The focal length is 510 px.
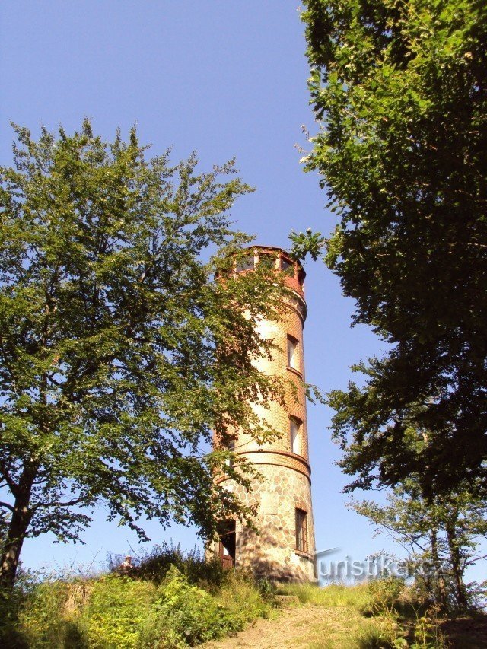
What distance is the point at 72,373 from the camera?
11.8m

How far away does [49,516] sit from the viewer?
10.9m

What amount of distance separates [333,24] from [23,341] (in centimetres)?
935

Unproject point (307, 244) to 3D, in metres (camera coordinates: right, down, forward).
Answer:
(1.13, -1.42, 9.12)

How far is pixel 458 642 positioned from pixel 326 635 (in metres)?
2.48

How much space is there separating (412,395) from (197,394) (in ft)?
15.7

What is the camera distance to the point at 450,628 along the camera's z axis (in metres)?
9.03

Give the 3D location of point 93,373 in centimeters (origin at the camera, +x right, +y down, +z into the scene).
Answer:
(-353, 116, 1199)

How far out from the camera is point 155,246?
46.7ft

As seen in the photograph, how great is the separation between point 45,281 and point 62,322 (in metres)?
1.16

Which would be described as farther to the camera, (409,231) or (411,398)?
(411,398)

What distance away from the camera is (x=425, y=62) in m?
6.50

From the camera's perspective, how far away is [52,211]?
12531 millimetres

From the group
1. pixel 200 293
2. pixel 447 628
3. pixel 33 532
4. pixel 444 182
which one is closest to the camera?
pixel 444 182

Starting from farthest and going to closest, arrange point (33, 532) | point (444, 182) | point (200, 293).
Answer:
point (200, 293)
point (33, 532)
point (444, 182)

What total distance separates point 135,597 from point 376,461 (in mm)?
6228

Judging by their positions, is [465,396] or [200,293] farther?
[200,293]

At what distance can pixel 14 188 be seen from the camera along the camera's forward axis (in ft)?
44.6

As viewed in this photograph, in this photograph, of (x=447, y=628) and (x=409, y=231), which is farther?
(x=447, y=628)

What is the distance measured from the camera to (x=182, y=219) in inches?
572

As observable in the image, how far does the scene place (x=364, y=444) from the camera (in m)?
18.8

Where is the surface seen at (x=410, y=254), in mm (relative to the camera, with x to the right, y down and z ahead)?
(2470, -1035, 7559)

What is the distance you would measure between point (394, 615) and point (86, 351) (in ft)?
27.0
